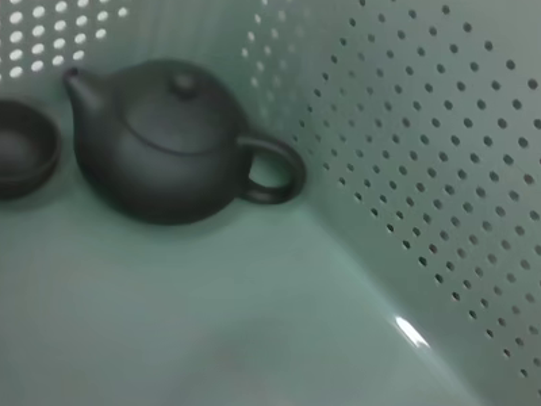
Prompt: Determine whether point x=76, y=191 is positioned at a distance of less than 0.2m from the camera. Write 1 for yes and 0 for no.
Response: 0

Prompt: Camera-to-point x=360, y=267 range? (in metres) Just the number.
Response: 0.392

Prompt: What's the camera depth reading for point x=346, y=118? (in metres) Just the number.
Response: 0.357

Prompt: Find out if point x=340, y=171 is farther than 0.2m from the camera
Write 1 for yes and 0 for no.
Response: 1

